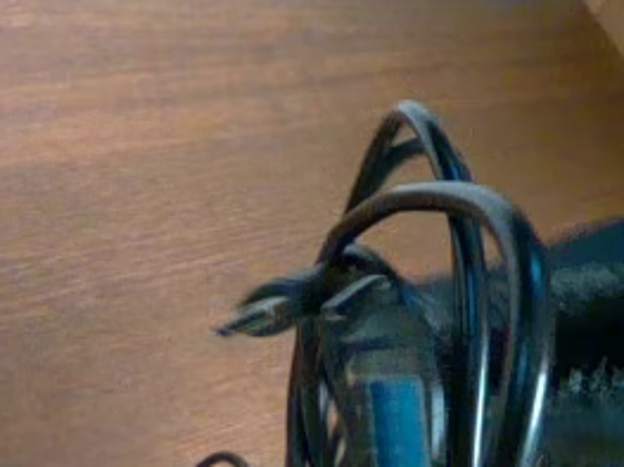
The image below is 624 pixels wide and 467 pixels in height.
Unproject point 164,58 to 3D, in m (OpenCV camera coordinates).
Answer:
(-0.106, -0.132, 0.613)

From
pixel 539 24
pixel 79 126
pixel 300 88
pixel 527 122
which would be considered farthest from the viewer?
pixel 539 24

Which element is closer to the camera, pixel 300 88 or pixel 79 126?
pixel 79 126

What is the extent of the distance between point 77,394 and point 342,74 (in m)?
0.347

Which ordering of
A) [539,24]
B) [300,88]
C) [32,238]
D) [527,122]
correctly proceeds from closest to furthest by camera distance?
[32,238] → [300,88] → [527,122] → [539,24]

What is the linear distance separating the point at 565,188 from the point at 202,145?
336 millimetres

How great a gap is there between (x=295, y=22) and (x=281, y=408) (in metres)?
0.353

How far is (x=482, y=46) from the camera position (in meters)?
0.773

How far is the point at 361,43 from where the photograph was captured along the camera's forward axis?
70.5 centimetres

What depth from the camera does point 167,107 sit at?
588 millimetres

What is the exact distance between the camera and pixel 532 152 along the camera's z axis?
0.710 meters

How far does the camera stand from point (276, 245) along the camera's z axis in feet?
1.818

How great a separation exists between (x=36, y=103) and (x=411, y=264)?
0.907 feet

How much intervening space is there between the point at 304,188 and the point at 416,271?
0.104 m

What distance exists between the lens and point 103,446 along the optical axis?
1.463 ft

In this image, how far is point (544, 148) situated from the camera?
0.720m

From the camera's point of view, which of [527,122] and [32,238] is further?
[527,122]

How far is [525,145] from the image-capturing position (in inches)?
28.03

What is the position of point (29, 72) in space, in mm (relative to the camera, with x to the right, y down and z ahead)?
(-183, -108, 564)

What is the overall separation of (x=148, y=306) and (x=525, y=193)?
13.64 inches

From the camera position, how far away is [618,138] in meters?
0.775

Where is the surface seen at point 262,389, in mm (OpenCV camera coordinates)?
(-28, 97, 493)
